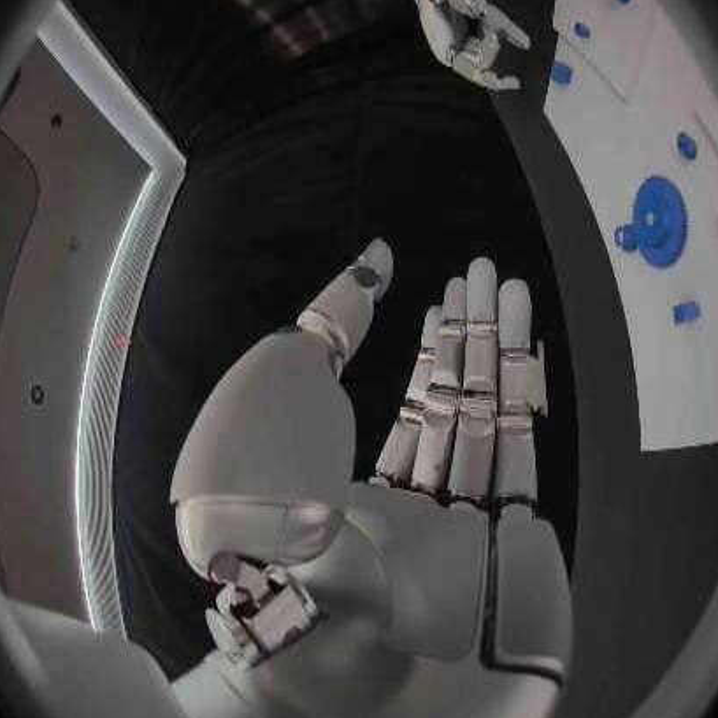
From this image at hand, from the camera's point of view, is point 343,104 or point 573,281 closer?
point 573,281

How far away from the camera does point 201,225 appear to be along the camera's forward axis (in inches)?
40.47

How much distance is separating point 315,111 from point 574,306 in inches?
52.68

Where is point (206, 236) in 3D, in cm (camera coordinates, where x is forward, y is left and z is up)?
(98.2, 75.5, 47.9)

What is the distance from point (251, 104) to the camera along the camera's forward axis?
1114 millimetres

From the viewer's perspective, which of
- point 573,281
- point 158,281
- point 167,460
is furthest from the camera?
point 158,281

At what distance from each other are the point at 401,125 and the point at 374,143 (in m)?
0.121

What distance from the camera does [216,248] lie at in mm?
928

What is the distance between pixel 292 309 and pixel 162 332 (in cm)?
74.9

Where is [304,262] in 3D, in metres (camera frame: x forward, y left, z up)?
(0.748, 0.178, 0.252)

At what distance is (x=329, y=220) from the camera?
2.500 feet

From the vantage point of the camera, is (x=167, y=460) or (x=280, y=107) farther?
(x=280, y=107)

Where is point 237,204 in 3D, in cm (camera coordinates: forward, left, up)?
(97.1, 58.3, 58.8)

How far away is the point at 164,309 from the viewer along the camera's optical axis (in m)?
0.944

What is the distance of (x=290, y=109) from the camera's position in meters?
1.084

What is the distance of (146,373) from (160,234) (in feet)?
2.570

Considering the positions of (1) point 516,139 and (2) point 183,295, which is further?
(2) point 183,295

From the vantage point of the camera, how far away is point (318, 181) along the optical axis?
83.2cm

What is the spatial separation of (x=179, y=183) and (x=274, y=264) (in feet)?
4.594

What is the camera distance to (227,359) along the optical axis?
0.753m

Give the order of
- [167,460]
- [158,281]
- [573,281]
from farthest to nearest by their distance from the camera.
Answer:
1. [158,281]
2. [167,460]
3. [573,281]

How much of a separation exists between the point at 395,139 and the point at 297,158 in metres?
0.480

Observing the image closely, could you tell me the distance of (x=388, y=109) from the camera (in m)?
0.770
